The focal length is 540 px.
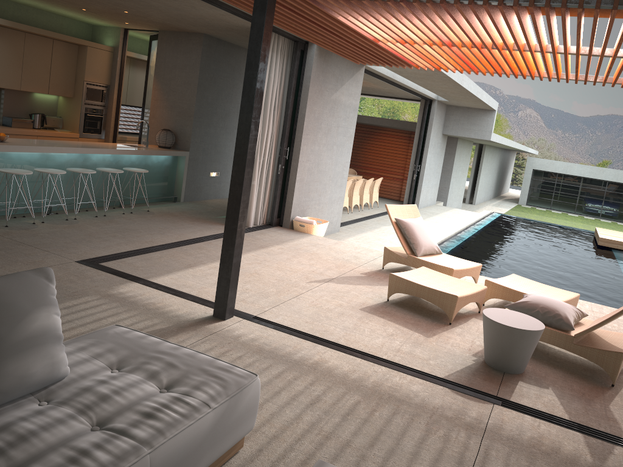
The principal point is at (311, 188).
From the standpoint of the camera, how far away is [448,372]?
4.04 meters

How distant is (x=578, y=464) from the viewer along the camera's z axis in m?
3.02

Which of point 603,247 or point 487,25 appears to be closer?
point 487,25

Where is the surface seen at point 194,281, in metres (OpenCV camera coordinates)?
(-1.14, 0.92, 5.28)

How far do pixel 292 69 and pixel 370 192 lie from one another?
6.78 m

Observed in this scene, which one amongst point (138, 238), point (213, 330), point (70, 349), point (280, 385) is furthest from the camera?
point (138, 238)

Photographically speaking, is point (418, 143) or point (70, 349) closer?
point (70, 349)

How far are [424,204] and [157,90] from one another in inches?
380

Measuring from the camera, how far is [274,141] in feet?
27.5

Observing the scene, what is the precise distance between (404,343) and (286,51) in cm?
525

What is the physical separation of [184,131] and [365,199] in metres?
5.96

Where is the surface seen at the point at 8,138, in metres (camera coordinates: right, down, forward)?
(-4.02, -0.66, 7.13)

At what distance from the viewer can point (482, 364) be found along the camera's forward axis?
428 centimetres

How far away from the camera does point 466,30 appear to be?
5.22 meters

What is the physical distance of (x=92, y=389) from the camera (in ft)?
7.51

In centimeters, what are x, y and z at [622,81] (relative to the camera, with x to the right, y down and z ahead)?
(408, -140, 707)

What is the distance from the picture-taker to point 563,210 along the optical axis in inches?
1184

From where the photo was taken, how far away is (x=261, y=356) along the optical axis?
12.5ft

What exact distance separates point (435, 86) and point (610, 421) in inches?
372

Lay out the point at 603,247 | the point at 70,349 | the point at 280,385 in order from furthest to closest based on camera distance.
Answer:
the point at 603,247 → the point at 280,385 → the point at 70,349

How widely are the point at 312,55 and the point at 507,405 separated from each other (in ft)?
19.8

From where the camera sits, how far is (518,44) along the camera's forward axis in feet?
17.7
